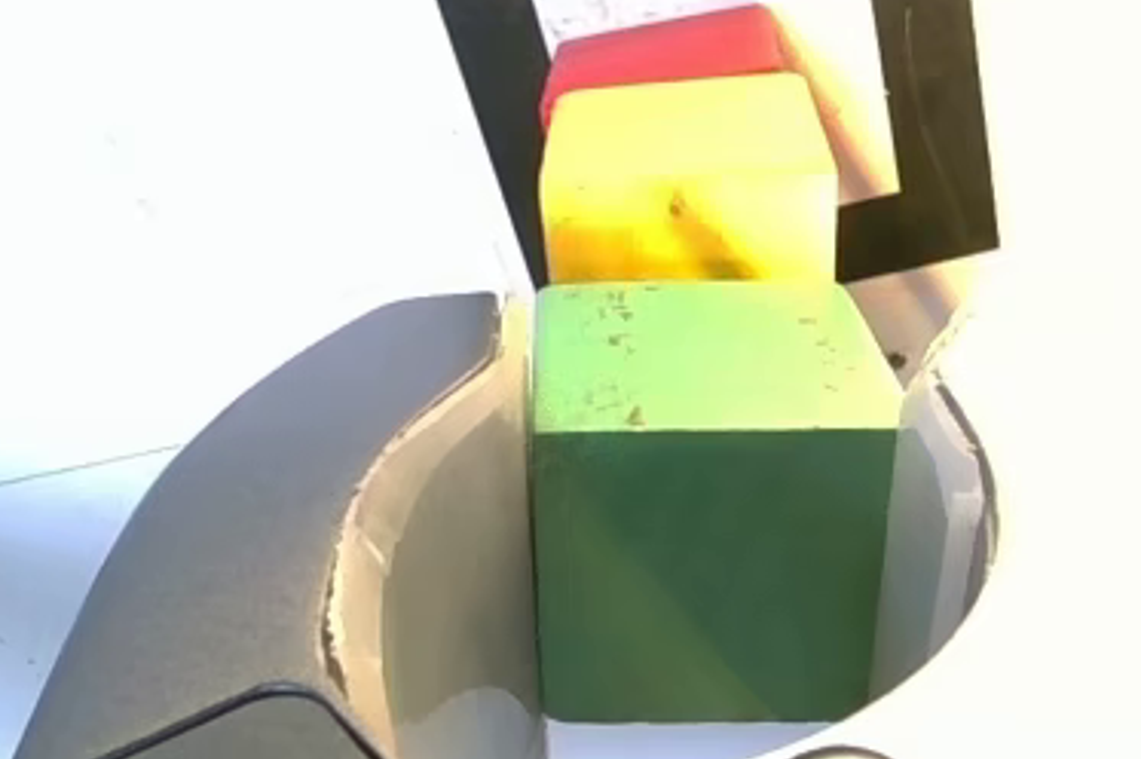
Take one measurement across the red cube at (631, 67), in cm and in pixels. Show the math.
Actual size ≈ 4.4 cm
Edge pixels: (546, 87), (782, 32)
Size in the image = √((782 − 546)² + (87 − 32)²) = 242 px
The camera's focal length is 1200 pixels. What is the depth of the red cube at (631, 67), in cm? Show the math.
Depth = focal length × actual size ÷ size in the image = 1200 × 4.4 ÷ 242 = 21.8 cm
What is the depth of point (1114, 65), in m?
0.225
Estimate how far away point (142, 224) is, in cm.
26.5
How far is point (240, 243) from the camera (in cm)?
26.6
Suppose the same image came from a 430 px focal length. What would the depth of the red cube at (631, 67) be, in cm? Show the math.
Depth = focal length × actual size ÷ size in the image = 430 × 4.4 ÷ 242 = 7.8 cm
